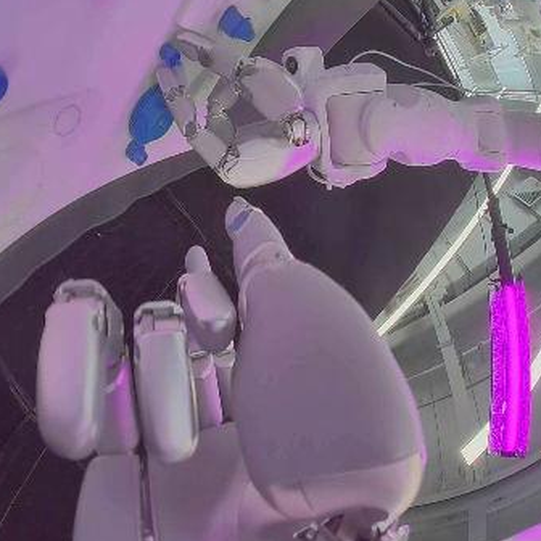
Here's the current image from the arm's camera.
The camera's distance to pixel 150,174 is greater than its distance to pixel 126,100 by 153 millimeters.
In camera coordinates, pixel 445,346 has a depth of 1837 millimeters.
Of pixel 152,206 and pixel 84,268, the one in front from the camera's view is pixel 84,268.
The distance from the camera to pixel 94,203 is 217 millimeters.
